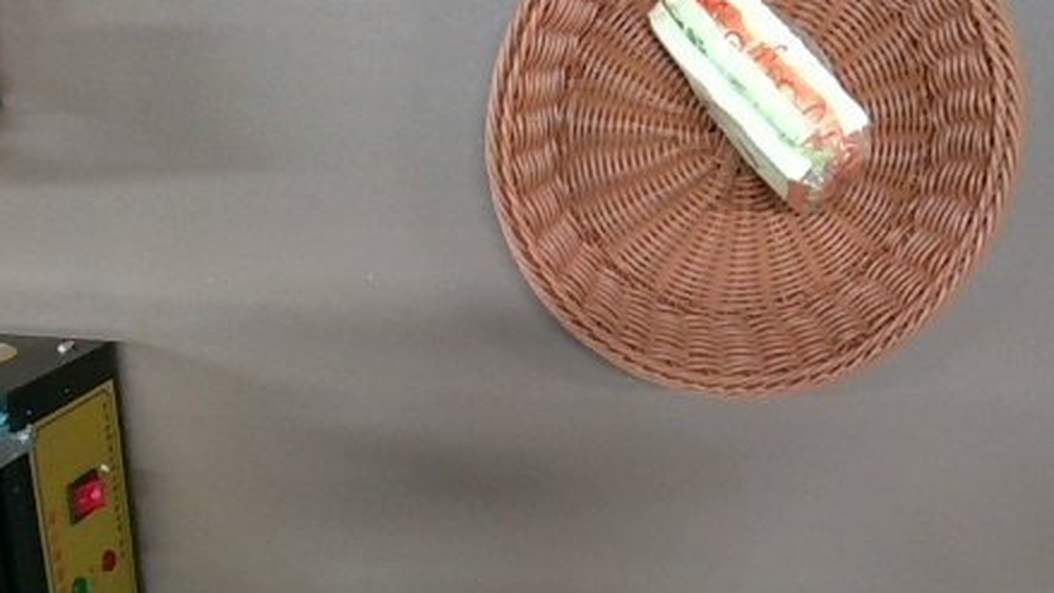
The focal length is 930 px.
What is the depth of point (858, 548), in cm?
64.9
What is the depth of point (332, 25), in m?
0.55
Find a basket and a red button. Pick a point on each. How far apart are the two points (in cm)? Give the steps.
Basket: pixel (594, 217), depth ≈ 57.0 cm
Red button: pixel (87, 498), depth ≈ 58.3 cm
Gap across the image ≈ 36.3 cm
Depth gap = 58.3 - 57.0 = 1.3 cm
Total distance = sqrt(gap across the image^2 + depth gap^2) = sqrt(36.3^2 + 1.3^2) = 36.3 cm
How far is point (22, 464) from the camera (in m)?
0.52
